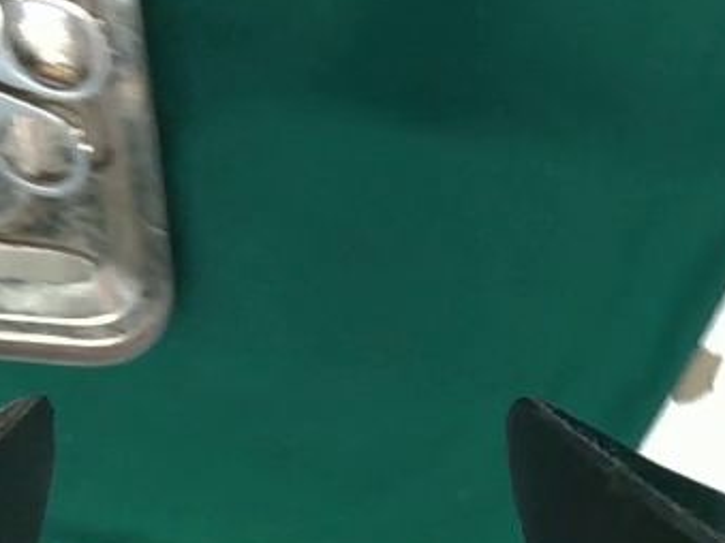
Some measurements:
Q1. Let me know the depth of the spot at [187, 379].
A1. 25.7 centimetres

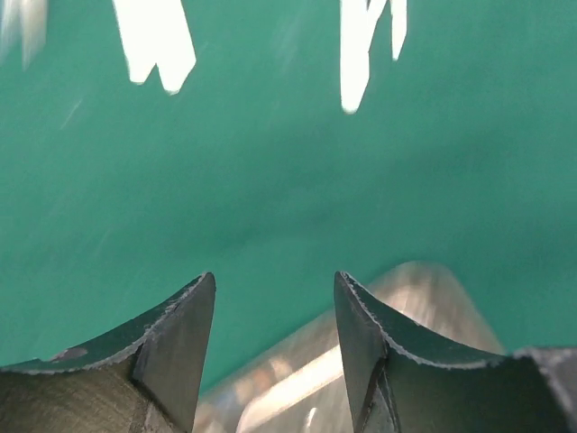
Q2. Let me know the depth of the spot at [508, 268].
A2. 24.9 centimetres

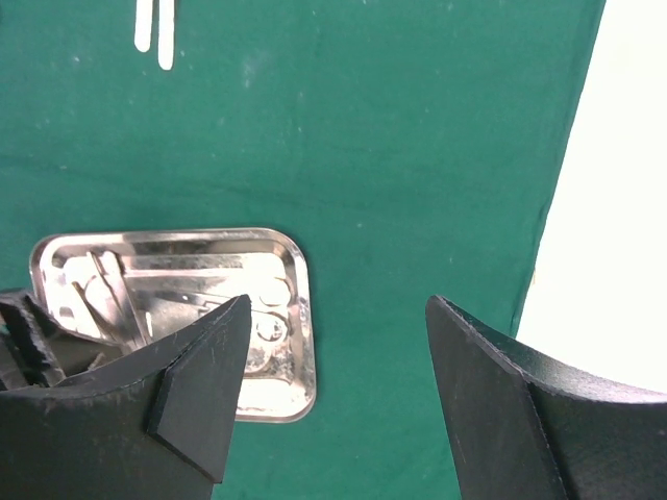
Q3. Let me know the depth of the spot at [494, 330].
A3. 10.8 centimetres

